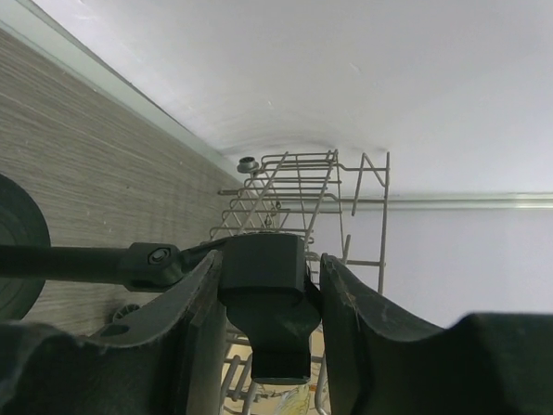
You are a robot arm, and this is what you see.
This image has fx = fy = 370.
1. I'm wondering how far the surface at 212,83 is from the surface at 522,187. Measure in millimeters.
Close to 643 millimeters.
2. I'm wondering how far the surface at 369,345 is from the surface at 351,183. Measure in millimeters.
Close to 698 millimeters.
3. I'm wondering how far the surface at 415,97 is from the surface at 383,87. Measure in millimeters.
Close to 42 millimeters.
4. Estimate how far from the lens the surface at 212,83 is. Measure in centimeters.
Estimated at 40.1 centimeters.
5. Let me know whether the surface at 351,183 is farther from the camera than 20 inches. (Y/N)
Y
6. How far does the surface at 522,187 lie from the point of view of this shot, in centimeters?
Maybe 70.7 centimeters.
